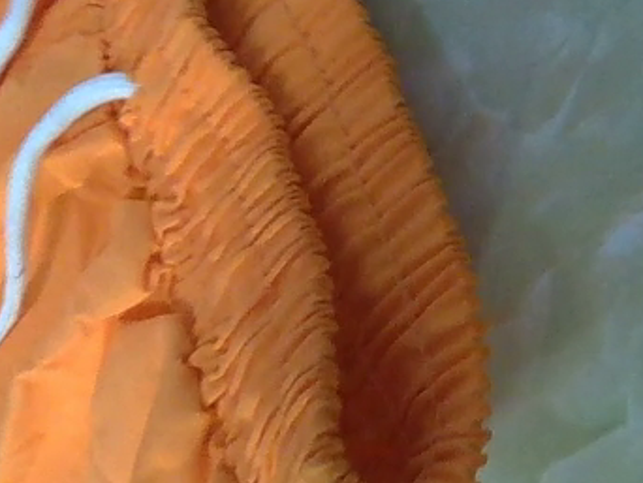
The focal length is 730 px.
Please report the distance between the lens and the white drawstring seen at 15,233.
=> About 0.186 metres
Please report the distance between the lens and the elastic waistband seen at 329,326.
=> About 0.119 metres
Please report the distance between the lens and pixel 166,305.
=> About 0.160 metres
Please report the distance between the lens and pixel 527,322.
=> About 0.129 metres
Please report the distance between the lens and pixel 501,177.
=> About 0.134 metres
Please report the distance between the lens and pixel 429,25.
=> About 0.145 metres
